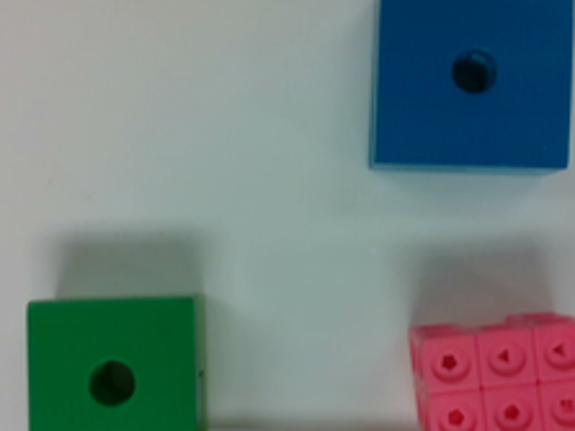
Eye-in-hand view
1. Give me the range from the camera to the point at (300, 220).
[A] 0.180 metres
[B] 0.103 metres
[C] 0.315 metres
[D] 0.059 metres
[C]
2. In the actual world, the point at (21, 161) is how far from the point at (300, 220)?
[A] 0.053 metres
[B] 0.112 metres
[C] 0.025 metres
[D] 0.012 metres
[B]
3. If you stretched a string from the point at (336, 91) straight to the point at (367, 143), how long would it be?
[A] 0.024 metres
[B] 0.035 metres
[A]
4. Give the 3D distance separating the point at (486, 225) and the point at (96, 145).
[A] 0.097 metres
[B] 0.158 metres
[B]
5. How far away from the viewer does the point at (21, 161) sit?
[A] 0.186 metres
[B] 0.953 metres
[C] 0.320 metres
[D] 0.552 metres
[C]
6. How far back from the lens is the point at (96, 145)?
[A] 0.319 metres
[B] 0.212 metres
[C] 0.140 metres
[A]
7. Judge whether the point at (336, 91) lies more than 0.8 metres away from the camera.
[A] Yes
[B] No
[B]
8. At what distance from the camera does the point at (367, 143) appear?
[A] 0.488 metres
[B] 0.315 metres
[B]
